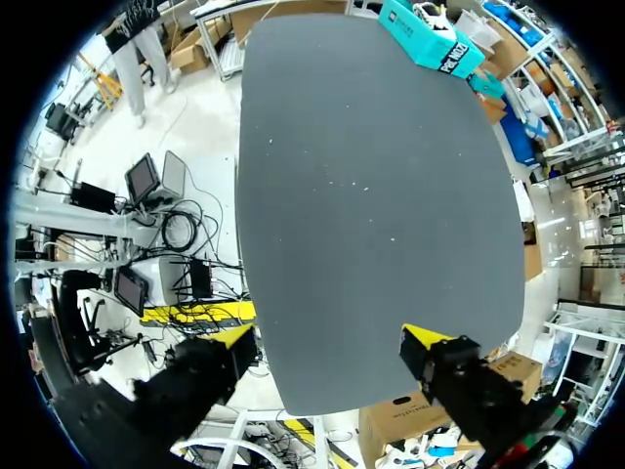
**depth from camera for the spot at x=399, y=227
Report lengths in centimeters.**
About 33.8 cm

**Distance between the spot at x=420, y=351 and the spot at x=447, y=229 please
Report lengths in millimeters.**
About 345 mm

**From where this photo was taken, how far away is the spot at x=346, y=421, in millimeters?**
About 1054 mm

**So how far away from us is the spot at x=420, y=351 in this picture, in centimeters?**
About 7.7 cm

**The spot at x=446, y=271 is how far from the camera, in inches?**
About 13.6 in

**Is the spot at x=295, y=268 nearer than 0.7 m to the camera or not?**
Yes

